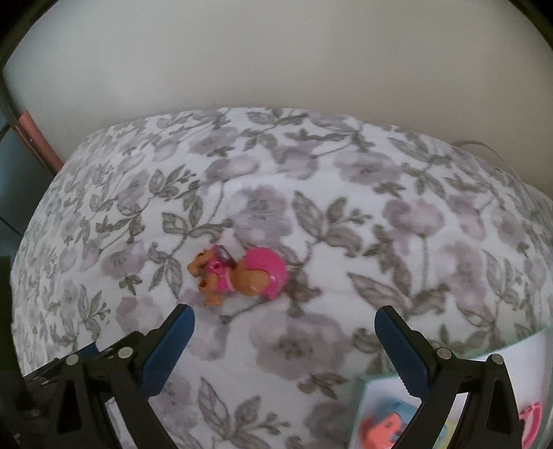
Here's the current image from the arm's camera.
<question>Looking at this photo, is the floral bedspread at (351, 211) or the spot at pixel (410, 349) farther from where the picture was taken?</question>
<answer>The floral bedspread at (351, 211) is the farther one.</answer>
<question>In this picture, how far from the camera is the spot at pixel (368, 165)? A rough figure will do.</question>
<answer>Roughly 23 centimeters.</answer>
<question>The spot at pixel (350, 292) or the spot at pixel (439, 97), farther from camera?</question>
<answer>The spot at pixel (439, 97) is further.</answer>
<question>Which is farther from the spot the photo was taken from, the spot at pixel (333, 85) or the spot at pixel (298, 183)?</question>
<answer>The spot at pixel (333, 85), it's more distant.</answer>
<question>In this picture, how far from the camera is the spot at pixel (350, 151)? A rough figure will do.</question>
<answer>Its depth is about 25 centimeters.</answer>
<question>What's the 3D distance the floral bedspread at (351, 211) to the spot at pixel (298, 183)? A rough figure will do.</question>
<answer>My estimate is 6 centimeters.</answer>
